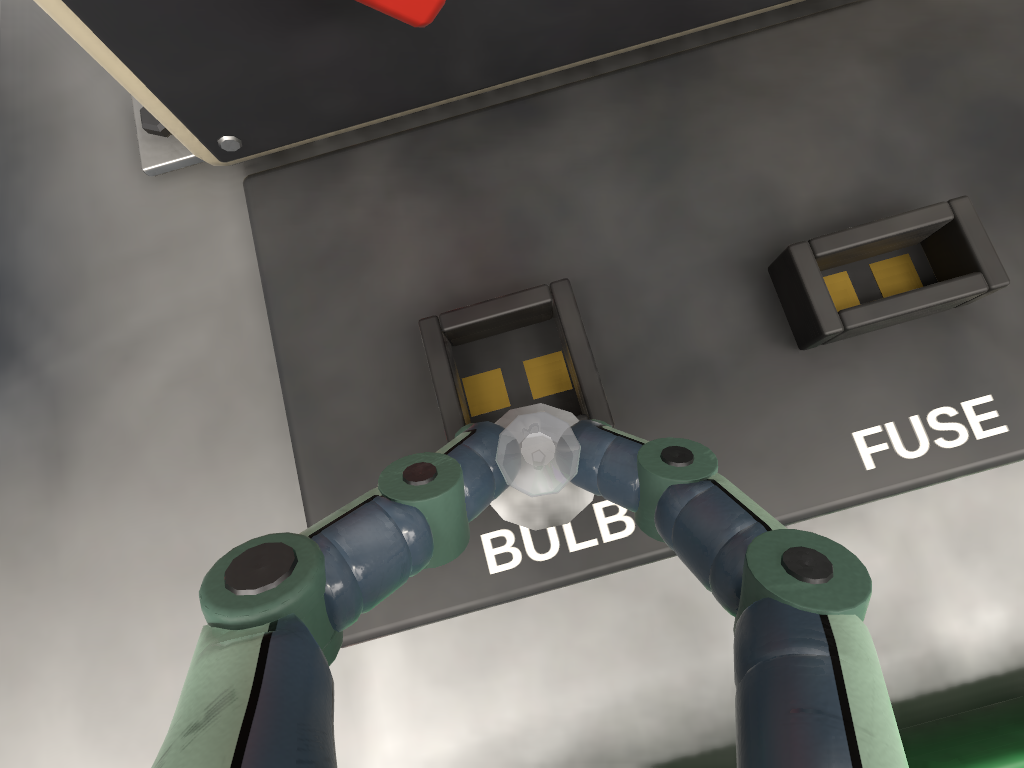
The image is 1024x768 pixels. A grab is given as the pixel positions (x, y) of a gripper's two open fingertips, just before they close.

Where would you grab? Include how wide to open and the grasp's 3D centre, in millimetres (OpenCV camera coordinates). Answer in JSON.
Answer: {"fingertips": [[834, 197], [910, 371]], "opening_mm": 47, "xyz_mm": [87, -25, 138]}

